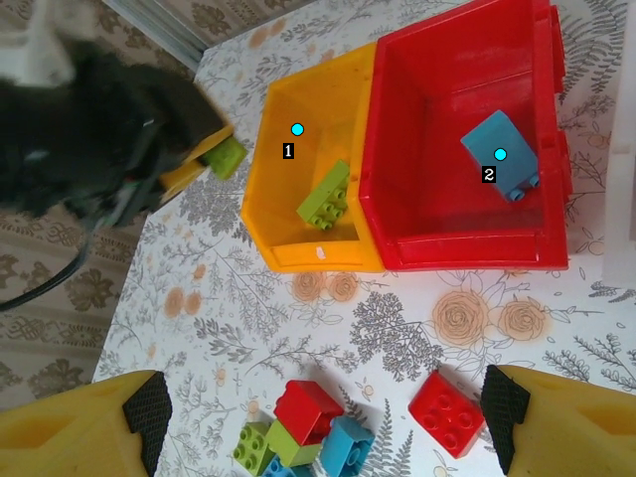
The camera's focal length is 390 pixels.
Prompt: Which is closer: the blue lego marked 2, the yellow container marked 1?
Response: blue lego

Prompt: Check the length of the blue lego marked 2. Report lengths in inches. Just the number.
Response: 2.3

